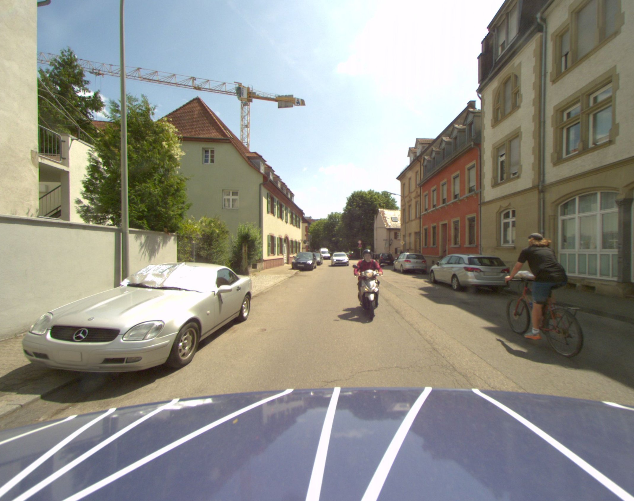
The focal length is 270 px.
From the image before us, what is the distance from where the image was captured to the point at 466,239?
17.2 meters

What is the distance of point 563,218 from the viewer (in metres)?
10.1

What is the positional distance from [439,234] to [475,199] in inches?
241

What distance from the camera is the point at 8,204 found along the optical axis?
7323 mm

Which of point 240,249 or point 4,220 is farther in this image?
point 240,249

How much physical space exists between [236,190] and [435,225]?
54.6 ft

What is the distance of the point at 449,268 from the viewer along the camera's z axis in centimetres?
1074

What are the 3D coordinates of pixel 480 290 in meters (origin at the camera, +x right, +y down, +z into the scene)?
(5.73, 1.39, 8.97)

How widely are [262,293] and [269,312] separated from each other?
11.4 ft

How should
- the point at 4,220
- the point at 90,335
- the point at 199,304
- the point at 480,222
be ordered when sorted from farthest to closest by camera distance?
the point at 480,222 > the point at 4,220 > the point at 199,304 > the point at 90,335

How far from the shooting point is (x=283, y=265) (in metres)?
27.3

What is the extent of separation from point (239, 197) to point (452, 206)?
52.2 feet

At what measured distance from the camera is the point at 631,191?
7278mm

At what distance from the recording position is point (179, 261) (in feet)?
31.7

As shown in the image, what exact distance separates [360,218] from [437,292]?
44404 mm

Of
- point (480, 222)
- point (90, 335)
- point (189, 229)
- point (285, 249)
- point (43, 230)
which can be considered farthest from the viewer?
point (285, 249)

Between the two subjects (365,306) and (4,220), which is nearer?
(365,306)

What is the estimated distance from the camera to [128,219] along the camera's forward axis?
24.4 feet

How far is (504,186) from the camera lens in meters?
12.8

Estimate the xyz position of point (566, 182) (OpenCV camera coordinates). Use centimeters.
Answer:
(933, -254, 936)

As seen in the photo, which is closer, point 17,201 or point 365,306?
point 365,306

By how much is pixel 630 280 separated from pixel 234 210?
20811 millimetres

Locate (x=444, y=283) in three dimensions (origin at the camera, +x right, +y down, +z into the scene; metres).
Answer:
(5.44, 1.39, 11.00)
